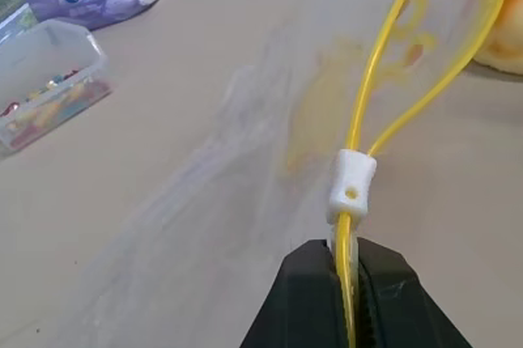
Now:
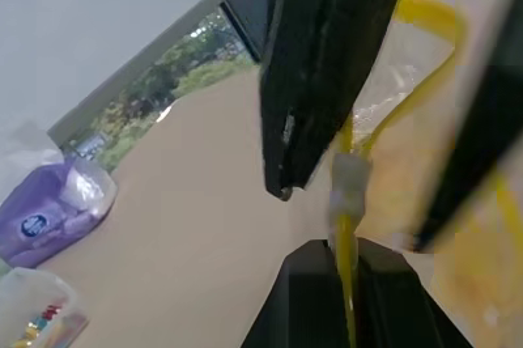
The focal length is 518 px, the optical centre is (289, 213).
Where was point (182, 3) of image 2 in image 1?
out of view
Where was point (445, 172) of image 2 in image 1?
moved
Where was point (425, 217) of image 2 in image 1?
moved
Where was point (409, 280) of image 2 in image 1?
on the gripper
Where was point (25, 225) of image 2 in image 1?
out of view
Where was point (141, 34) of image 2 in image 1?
out of view
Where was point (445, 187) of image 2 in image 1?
moved
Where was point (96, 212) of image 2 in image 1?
out of view
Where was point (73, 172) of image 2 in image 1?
out of view
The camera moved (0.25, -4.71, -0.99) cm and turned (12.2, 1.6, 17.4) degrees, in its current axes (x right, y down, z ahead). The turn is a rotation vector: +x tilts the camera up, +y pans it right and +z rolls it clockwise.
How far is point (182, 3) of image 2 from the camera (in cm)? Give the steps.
Same point in image 1: out of view, so can't triangulate
Depth: about 93.9 cm
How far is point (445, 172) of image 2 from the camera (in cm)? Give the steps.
Same point in image 1: it moved, so can't triangulate
Depth: about 7.5 cm
